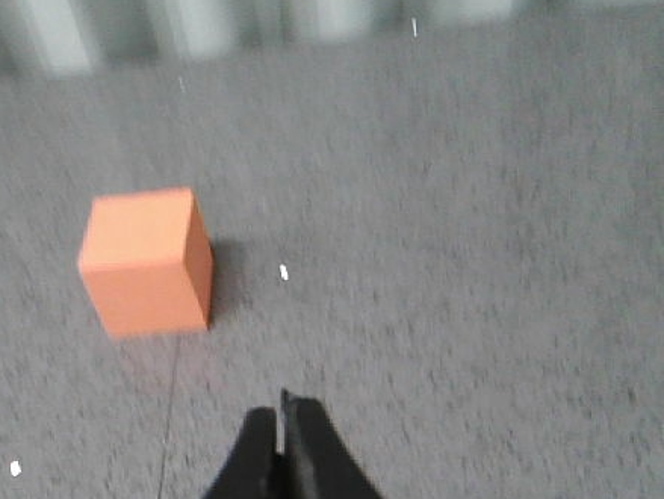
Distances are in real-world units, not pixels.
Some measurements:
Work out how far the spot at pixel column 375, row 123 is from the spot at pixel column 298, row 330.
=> 21.0 cm
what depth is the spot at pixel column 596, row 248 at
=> 46.5 cm
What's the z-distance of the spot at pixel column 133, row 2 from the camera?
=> 69.0 cm
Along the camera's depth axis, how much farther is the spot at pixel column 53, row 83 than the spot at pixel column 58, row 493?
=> 30.2 cm
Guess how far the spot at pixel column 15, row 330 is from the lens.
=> 45.2 cm
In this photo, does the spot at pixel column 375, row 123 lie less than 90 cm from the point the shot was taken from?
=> yes
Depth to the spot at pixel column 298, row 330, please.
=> 43.5 cm
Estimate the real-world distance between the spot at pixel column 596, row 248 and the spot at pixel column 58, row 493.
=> 33.6 cm
